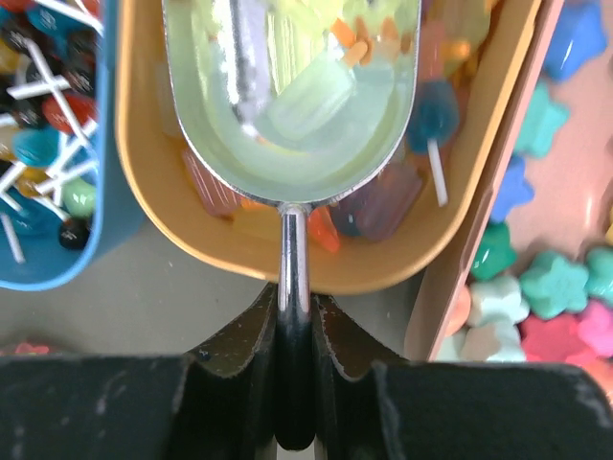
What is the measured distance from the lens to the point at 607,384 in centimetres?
13.2

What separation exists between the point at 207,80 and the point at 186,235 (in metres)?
0.045

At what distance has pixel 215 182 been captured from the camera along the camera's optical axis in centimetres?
12.3

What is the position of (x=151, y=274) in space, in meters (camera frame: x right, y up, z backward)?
(-0.071, -0.019, -0.172)

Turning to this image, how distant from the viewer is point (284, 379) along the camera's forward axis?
0.097 m

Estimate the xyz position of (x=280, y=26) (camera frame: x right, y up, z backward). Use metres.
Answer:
(-0.007, 0.057, -0.102)

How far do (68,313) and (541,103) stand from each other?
0.220 m

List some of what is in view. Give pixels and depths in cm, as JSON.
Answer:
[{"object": "orange tray", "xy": [144, 182], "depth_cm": 10.9}, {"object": "scoop", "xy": [292, 240], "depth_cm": 10.9}]

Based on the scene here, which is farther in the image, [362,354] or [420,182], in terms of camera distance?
[420,182]

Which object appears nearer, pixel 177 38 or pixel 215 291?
pixel 177 38

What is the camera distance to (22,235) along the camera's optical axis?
15.1 centimetres

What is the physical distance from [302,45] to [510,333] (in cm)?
11.6

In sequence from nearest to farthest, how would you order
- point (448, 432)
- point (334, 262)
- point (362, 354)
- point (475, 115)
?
point (448, 432) → point (362, 354) → point (475, 115) → point (334, 262)

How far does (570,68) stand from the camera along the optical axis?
0.367ft

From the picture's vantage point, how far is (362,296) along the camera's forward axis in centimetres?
16.2

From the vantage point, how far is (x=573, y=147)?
0.123 m

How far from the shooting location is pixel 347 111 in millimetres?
109

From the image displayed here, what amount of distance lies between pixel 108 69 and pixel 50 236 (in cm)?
8.9
